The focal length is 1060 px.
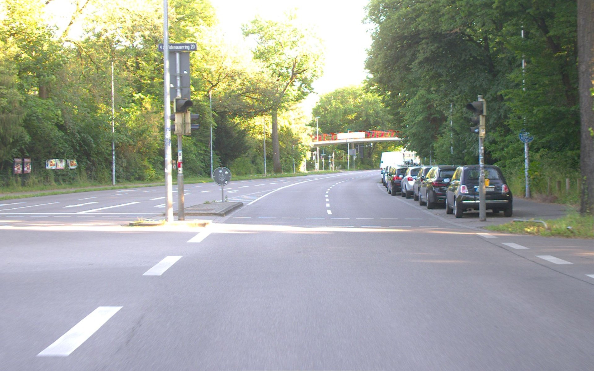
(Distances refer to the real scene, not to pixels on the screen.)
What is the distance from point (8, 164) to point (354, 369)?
57.0 meters

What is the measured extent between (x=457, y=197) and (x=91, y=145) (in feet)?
127

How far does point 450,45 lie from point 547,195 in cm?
2039

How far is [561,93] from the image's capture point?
128 feet

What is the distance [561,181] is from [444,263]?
24.2m

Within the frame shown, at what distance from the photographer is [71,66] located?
193 ft

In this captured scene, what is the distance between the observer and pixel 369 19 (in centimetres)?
5123

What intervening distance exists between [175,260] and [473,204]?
15140 mm

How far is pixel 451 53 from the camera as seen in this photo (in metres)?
56.7

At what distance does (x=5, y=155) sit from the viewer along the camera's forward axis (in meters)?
53.4

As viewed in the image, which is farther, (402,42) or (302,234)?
(402,42)

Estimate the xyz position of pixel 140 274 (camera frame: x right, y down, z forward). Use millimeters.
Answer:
(-2105, 1258, 14418)

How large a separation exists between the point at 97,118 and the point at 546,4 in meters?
38.9

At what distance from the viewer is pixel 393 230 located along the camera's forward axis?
2360 cm

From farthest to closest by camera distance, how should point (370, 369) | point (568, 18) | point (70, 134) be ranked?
point (70, 134), point (568, 18), point (370, 369)

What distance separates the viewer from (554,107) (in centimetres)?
3665

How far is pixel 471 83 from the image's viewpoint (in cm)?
5312

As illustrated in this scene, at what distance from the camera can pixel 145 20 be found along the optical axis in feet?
217

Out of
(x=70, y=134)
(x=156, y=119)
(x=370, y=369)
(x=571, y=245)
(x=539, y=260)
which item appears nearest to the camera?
(x=370, y=369)

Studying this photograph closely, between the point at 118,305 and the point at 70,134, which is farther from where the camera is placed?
the point at 70,134

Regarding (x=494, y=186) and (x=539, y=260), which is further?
(x=494, y=186)

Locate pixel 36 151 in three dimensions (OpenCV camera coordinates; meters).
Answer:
(-14.09, -1.65, 57.64)

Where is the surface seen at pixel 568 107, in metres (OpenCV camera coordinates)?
(9.47, -2.57, 36.73)
